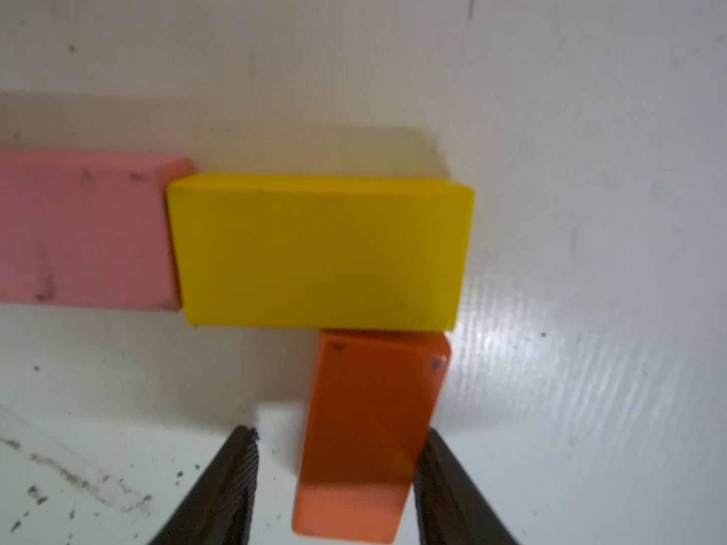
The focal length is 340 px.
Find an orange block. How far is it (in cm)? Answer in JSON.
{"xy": [367, 424], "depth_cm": 8.0}
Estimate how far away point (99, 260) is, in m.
0.07
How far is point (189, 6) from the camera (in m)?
0.07
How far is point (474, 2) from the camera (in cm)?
6.4
